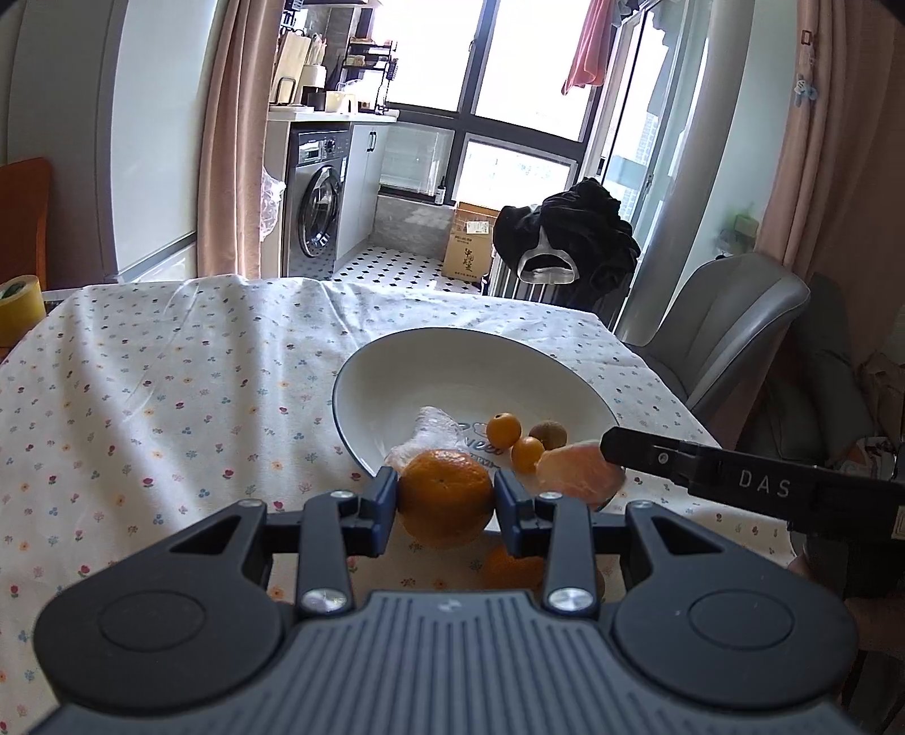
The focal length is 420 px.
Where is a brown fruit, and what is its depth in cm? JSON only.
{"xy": [444, 493], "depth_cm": 13.3}
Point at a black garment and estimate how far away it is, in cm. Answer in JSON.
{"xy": [580, 220], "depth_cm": 111.3}
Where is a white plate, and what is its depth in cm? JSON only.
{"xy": [475, 376], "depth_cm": 34.9}
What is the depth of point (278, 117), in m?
1.201
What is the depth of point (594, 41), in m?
1.408
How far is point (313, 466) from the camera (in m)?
0.256
